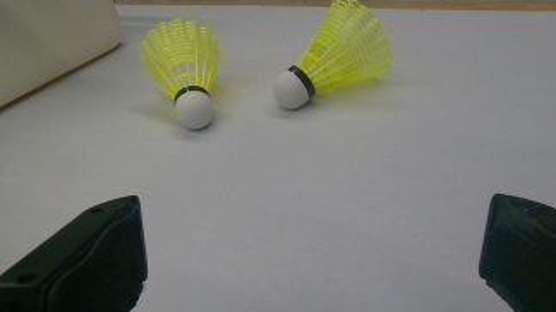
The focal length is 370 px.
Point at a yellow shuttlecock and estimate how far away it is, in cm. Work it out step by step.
Location: (179, 48)
Endpoints: (146, 73), (215, 73)
Apparent size = 215 - 146 = 69 px
Actual size ≈ 5.2 cm
Distance = focal length · actual size / apparent size = 370 · 5.2 / 69 = 27.9 cm
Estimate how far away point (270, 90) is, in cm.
30.2
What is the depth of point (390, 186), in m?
0.20
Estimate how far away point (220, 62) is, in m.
0.36
